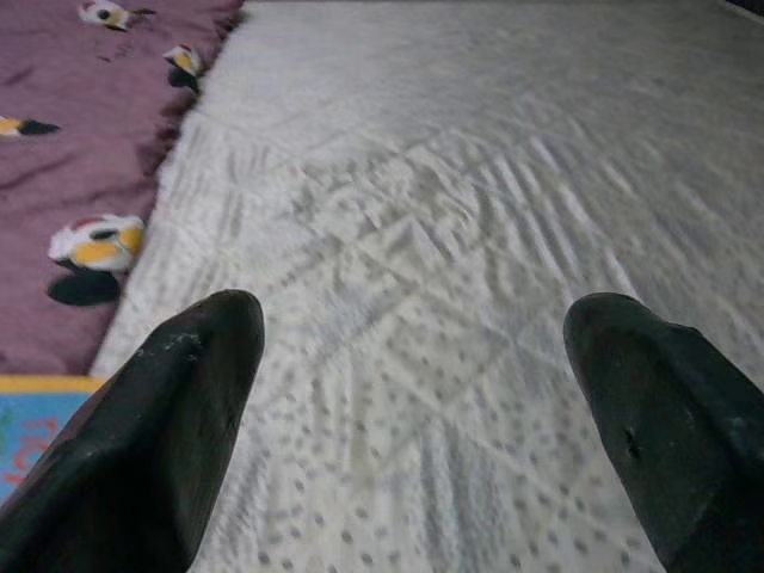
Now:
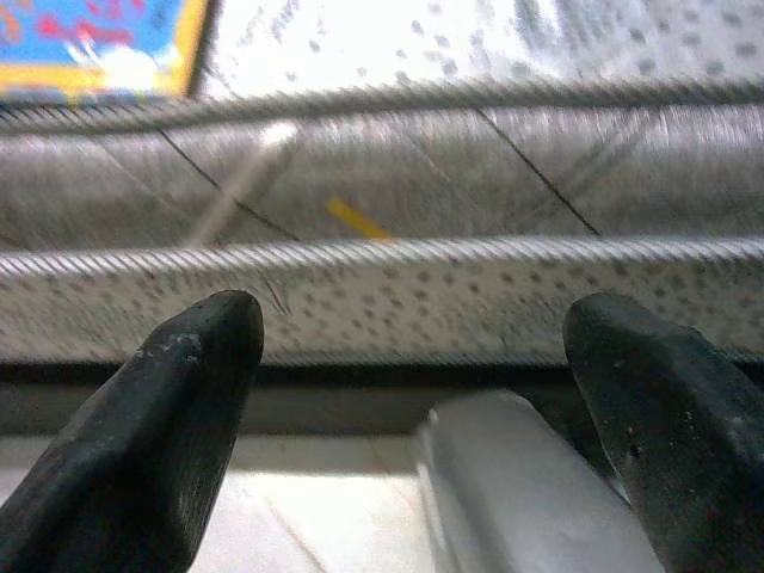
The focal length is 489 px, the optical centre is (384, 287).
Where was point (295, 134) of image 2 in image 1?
out of view
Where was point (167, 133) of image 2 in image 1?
out of view
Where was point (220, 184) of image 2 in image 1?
out of view
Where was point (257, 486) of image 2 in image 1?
out of view
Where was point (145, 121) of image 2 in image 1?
out of view
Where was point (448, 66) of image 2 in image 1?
out of view
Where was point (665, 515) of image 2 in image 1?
on the gripper
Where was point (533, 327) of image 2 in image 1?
out of view
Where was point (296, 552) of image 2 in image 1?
out of view
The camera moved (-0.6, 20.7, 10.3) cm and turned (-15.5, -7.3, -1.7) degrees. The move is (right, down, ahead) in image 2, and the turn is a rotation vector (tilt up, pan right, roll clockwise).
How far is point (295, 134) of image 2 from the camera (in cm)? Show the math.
In image 1: out of view, so can't triangulate
Estimated depth ~ 20.8 cm
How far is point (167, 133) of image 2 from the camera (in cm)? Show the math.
In image 1: out of view, so can't triangulate
Estimated depth ~ 21.2 cm
